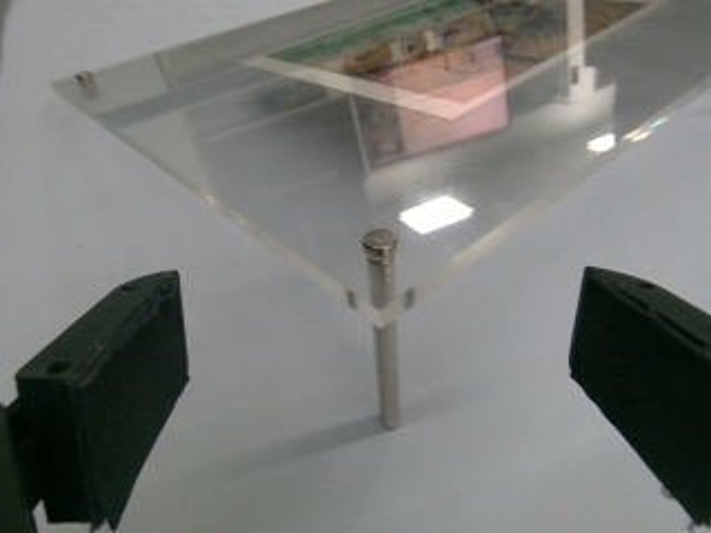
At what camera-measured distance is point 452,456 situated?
0.147 metres

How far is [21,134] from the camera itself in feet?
0.750

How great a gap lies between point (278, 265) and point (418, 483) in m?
0.093

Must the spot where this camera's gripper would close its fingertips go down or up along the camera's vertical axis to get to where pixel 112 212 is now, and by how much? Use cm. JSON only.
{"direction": "up", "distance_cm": 3.1}

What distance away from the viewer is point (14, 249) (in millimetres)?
182

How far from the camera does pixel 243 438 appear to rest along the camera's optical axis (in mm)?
144

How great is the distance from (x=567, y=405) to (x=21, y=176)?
0.241 metres

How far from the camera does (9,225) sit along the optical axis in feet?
0.621

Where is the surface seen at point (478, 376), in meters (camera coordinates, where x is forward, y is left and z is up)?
(0.165, -0.041, -0.037)

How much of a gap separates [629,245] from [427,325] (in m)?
0.102

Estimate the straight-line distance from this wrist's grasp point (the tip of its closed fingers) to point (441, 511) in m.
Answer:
0.069

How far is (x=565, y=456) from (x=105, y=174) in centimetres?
21.5

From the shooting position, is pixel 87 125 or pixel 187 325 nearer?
pixel 187 325

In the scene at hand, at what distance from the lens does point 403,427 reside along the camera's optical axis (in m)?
0.151

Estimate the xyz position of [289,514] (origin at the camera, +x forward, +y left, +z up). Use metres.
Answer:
(0.132, 0.018, -0.069)

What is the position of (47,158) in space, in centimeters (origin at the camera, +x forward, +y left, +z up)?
(21.8, 14.5, 5.1)

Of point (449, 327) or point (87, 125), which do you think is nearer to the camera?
point (449, 327)

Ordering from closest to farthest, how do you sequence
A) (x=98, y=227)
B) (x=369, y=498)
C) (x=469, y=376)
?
(x=369, y=498) < (x=469, y=376) < (x=98, y=227)

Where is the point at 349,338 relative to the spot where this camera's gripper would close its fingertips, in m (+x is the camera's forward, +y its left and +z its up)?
(0.056, 0.005, -0.018)

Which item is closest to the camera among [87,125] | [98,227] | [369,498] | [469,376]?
[369,498]

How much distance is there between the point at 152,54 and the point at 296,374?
214 millimetres

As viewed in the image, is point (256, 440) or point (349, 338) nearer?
point (256, 440)

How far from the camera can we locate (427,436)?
15.0 cm

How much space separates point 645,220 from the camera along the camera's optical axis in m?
0.223

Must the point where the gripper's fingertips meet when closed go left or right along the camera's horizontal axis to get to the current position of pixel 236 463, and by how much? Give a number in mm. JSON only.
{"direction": "left", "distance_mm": 38}

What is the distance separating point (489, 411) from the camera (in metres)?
0.157

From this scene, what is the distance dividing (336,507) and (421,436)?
0.033 metres
